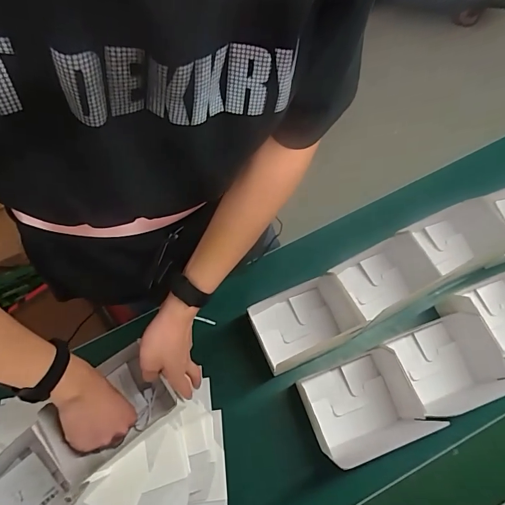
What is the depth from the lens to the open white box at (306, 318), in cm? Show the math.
Opposite edges: (259, 343), (353, 300)
Actual span across the view ≈ 17.4 cm
Span in the image = sqrt((353 - 259)^2 + (343 - 300)^2) = 103 px
Focal length ≈ 390 px
Depth = focal length * actual span / span in the image = 390 * 17.4 / 103 = 65.9 cm
